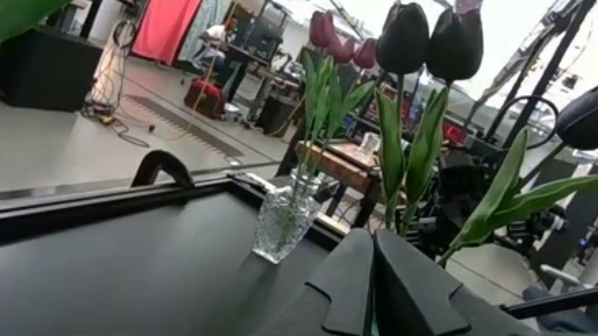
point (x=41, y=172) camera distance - 99.4 inches
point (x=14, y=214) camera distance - 17.4 inches
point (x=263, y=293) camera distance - 21.0 inches
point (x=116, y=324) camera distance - 15.1 inches
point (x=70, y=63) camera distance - 135.8 inches
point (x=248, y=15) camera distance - 219.0 inches
